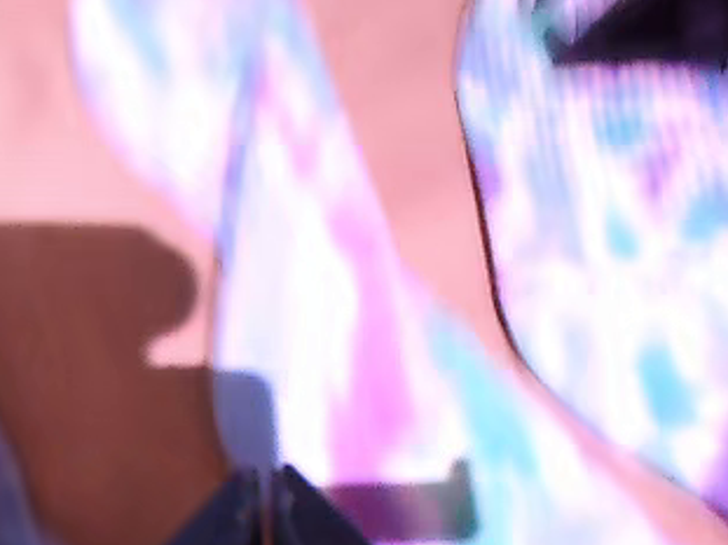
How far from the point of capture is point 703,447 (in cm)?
32.4

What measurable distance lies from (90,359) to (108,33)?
0.096 metres

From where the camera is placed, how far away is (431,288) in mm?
323

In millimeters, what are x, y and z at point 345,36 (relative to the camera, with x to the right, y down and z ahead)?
(-6, -77, 344)

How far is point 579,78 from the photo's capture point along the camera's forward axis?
0.348 metres

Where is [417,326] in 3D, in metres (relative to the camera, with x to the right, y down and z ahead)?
(0.016, 0.016, 0.315)

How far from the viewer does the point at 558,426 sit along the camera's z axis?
317 mm

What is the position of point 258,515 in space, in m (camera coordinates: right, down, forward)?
(-0.012, 0.027, 0.116)

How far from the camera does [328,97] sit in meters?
0.330

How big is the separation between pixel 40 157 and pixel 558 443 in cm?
17.4

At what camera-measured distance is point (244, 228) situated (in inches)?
11.27

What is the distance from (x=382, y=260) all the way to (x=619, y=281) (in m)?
0.075

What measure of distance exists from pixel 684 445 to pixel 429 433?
0.077 meters

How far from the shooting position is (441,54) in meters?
0.349

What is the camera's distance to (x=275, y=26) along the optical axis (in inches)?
12.97

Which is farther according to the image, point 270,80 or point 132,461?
point 270,80

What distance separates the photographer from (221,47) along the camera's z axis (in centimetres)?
31.7

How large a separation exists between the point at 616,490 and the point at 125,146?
0.174 metres

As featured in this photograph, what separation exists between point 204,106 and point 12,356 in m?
0.093

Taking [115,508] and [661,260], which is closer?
[115,508]

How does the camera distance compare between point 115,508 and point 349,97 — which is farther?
point 349,97
